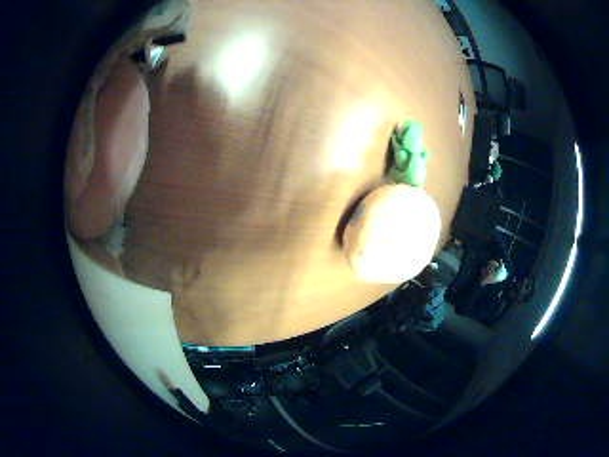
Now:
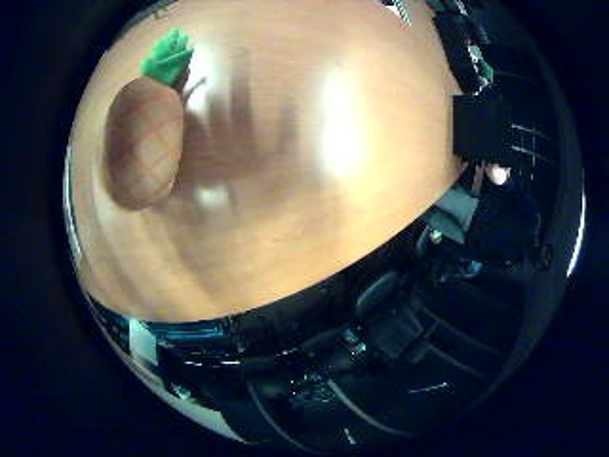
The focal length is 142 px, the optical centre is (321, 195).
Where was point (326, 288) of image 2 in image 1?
hidden
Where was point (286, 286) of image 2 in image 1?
[345, 312]
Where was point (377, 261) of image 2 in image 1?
hidden
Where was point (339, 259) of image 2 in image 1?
[374, 296]
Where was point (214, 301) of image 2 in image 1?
[298, 326]
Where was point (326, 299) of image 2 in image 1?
hidden
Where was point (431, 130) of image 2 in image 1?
[442, 217]
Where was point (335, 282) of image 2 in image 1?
hidden
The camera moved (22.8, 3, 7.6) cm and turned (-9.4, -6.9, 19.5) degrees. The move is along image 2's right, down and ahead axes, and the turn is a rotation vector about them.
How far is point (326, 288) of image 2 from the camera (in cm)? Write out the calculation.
Match in image 1: hidden, so can't triangulate
Estimated depth: about 144.0 cm
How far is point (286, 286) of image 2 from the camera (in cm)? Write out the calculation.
Match in image 1: (345, 312)
Lens distortion: too large to triangulate
Estimated depth: about 21.4 cm
